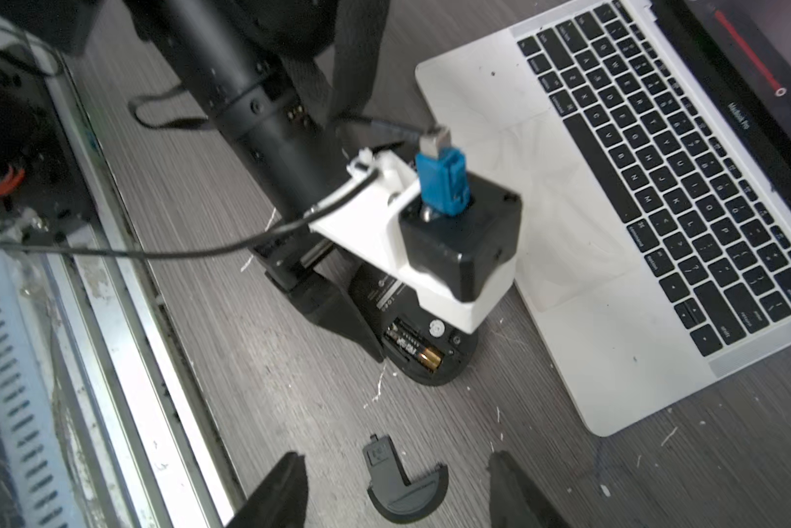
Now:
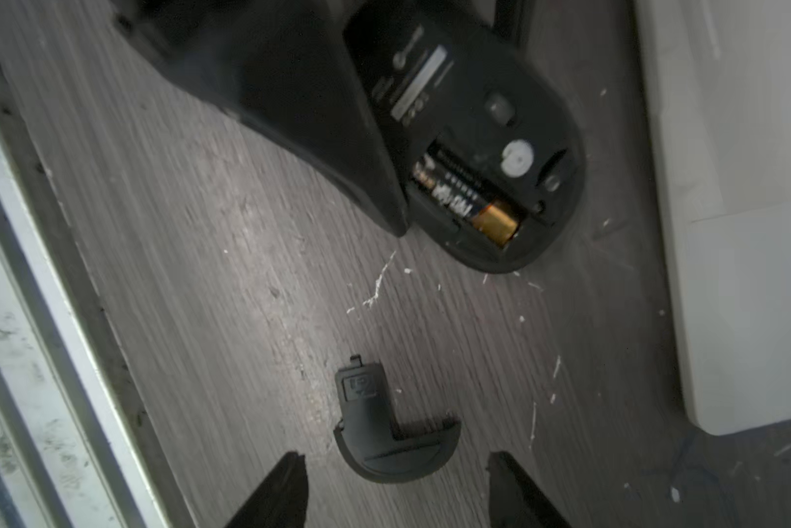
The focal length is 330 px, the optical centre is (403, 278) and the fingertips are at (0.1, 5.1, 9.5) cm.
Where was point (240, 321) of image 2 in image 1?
[301, 427]
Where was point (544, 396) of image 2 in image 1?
[495, 436]
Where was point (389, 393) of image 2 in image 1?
[397, 455]
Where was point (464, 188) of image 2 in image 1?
[412, 340]
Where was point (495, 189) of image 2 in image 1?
[428, 342]
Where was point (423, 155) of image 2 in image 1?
[391, 323]
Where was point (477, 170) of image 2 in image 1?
[418, 332]
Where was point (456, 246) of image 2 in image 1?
[408, 370]
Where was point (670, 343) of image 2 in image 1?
[561, 383]
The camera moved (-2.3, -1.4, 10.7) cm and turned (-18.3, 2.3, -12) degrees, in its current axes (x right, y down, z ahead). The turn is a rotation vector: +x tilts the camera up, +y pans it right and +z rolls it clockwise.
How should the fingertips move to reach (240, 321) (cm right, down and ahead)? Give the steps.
Match in image 1: (301, 427)
Lens distortion: small
Without the rotation = (301, 427) rotated by (18.3, -2.3, 12) degrees = (278, 291)
Parallax in x = 278 - 240 = 38 px
Pixels from centre = 278 - 403 = -125 px
Depth = (focal length * move right - pixels from centre * move ahead) / parallax = (330 * (-2.3) - (-125) * 10.7) / 38 = (-759 - (-1337.5)) / 38 = 578.5 / 38 = 15.2 cm
Right of the camera ≈ -7.5 cm
Down from the camera ≈ 1.8 cm
From the fingertips = (right, down, depth) - fingertips = (-7.5, 1.8, 15.2) - (0.1, 5.1, 9.5) = (-7.6, -3.3, 5.7) cm
If I closed now, would that point be between the fingertips? no
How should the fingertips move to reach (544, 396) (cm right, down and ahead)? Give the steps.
Match in image 1: (495, 436)
Lens distortion: small
Without the rotation = (495, 436) rotated by (18.3, -2.3, 12) degrees = (452, 332)
Parallax in x = 452 - 544 = -92 px
Pixels from centre = 452 - 403 = 49 px
Depth = (focal length * move right - pixels from centre * move ahead) / parallax = (330 * (-2.3) - 49 * 10.7) / (-92) = (-759 - 524.3) / (-92) = -1283.3 / (-92) = 13.9 cm
Right of the camera ≈ 6.0 cm
Down from the camera ≈ 4.6 cm
From the fingertips = (right, down, depth) - fingertips = (6.0, 4.6, 13.9) - (0.1, 5.1, 9.5) = (5.9, -0.5, 4.4) cm
If I closed now, would that point be between the fingertips? no
